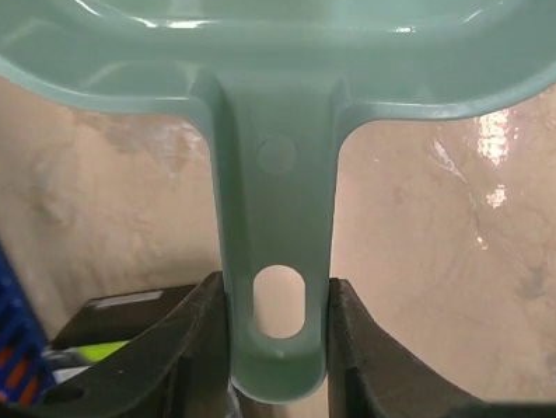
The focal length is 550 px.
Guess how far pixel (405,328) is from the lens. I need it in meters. 0.326
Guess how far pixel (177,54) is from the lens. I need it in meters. 0.122
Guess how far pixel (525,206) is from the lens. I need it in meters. 0.287
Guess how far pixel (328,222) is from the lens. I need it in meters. 0.122
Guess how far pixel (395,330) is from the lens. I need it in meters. 0.328
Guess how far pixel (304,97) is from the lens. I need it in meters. 0.111
